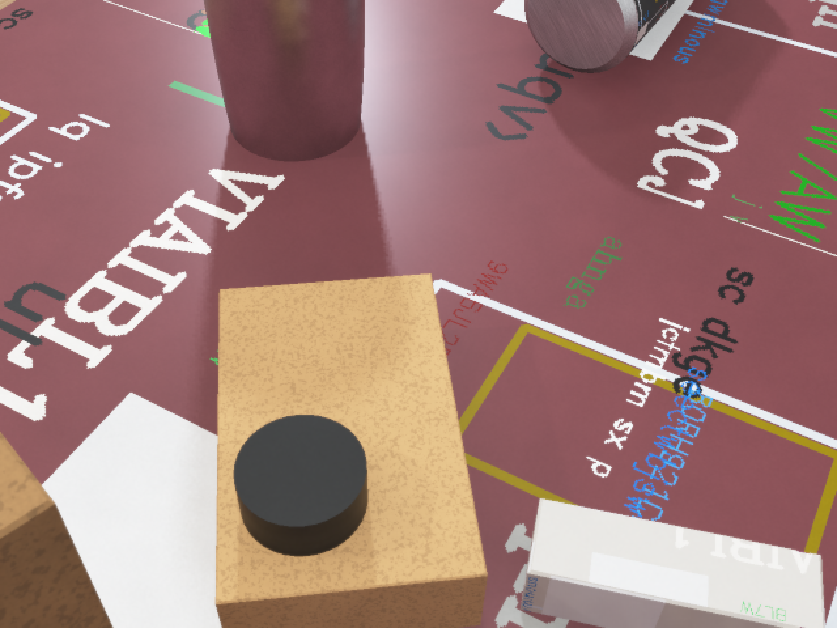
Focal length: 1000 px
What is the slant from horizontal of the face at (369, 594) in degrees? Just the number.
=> 89
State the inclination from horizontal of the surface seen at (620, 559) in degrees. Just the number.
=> 0
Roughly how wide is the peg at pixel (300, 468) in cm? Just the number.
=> 3.3
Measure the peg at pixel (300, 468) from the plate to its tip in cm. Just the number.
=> 1.4
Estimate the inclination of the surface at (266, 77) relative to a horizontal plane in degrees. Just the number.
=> 88
